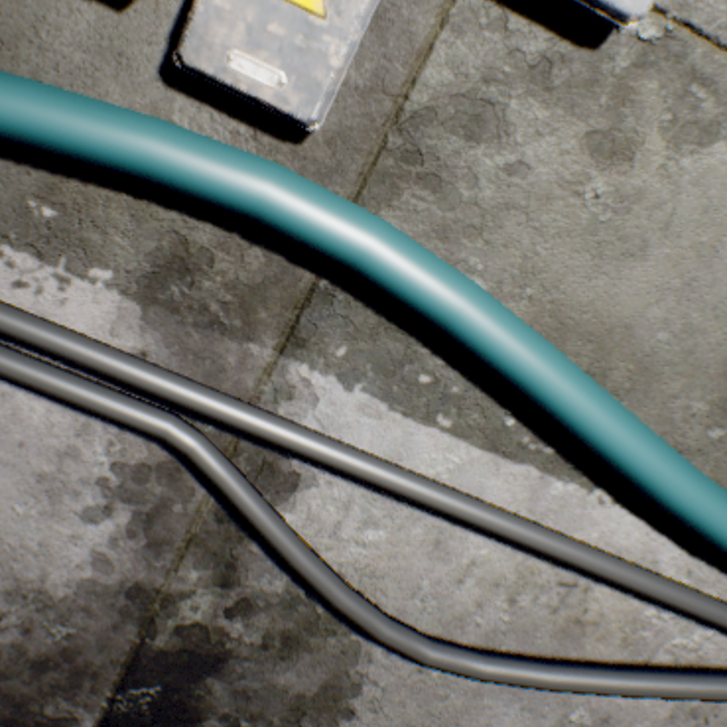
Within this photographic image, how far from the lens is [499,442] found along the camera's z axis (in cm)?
156

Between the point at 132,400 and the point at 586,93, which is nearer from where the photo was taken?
the point at 586,93

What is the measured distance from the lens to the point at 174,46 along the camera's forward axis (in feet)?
3.72

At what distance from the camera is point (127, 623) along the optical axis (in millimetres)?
1701

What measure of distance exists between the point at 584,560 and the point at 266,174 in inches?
45.4

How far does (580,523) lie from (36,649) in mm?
1414

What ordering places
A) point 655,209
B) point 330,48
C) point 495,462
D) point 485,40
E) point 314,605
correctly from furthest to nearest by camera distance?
point 314,605
point 495,462
point 655,209
point 485,40
point 330,48

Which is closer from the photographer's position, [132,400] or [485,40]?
[485,40]

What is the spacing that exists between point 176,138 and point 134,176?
4.3 inches

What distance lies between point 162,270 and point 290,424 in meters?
0.44

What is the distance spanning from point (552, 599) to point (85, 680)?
1.23 metres

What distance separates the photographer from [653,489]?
1.45 meters

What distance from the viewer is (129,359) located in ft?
4.38

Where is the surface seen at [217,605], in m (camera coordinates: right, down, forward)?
(-0.37, 0.60, 1.70)

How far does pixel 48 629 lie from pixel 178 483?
21.4 inches

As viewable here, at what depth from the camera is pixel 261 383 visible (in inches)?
57.4

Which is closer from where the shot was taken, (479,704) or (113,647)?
(113,647)

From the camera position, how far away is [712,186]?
1.29 metres

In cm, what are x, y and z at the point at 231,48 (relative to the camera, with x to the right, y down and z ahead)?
(-23, -55, 101)

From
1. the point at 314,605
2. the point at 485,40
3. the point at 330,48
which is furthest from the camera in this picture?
the point at 314,605

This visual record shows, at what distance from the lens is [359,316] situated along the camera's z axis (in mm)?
1401

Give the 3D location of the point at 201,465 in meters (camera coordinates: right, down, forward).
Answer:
(-0.36, 0.22, 1.42)

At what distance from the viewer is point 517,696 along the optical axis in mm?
1871
